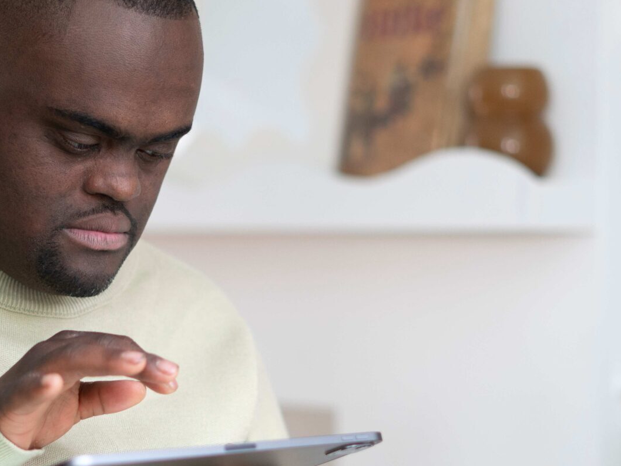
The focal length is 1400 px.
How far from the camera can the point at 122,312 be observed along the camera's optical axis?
4.04 ft

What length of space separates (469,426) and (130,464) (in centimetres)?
104

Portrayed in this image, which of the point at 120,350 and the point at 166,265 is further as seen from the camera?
the point at 166,265

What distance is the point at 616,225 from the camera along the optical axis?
1723 mm

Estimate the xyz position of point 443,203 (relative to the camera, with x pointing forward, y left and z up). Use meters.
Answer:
(1.72, -0.16, 0.04)

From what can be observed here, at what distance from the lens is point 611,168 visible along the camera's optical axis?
67.7 inches

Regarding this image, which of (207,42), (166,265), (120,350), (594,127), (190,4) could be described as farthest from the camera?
(207,42)

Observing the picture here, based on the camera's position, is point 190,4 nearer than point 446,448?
Yes

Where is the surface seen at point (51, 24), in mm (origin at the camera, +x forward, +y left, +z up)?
(1053, 195, 156)

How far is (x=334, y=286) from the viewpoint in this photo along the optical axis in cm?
192

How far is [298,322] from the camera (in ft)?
6.40

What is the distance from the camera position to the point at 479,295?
1.80 metres

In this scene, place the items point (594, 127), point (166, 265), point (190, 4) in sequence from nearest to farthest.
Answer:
point (190, 4) → point (166, 265) → point (594, 127)

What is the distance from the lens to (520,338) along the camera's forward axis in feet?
5.79

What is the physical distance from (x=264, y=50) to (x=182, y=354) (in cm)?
81

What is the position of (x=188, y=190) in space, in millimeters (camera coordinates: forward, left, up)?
(1967, 172, 59)

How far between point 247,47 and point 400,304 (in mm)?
430

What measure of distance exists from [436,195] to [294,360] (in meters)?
0.36

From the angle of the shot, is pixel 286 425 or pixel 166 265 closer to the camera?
pixel 166 265

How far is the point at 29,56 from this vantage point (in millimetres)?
1061

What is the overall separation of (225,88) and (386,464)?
22.6 inches

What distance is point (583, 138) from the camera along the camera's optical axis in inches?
67.7

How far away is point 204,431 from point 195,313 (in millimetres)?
118
